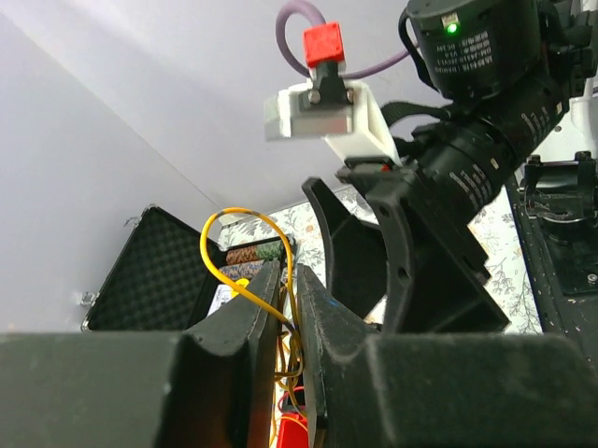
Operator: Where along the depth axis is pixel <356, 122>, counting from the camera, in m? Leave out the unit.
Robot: 0.190
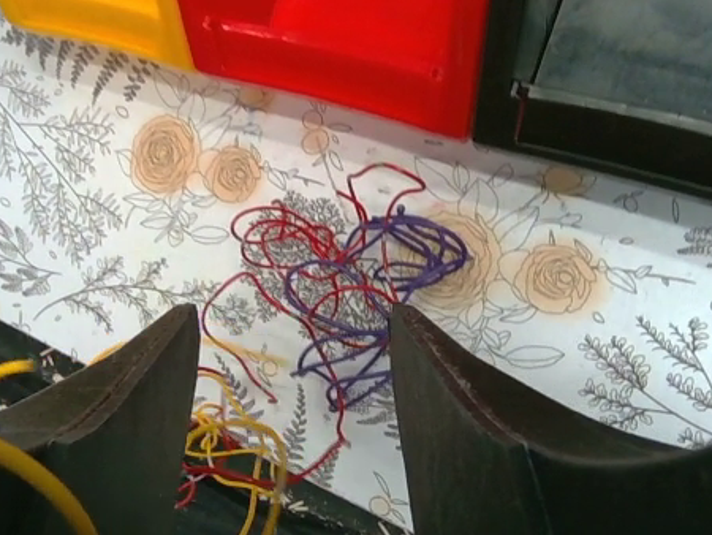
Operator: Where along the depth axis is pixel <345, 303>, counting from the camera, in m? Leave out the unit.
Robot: 0.266
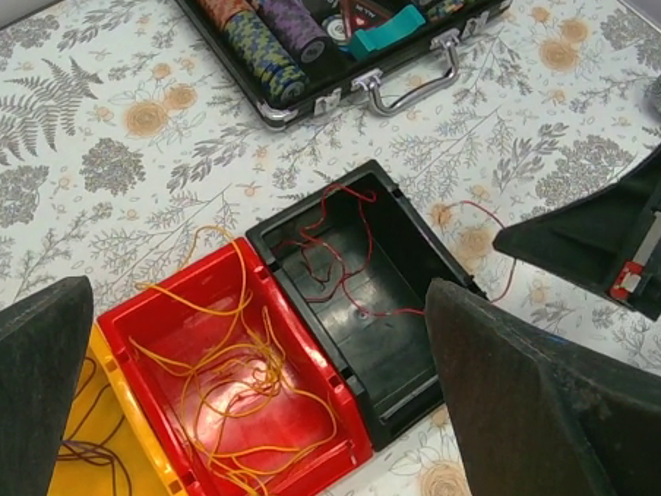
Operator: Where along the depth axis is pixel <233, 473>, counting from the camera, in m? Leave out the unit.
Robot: 0.423
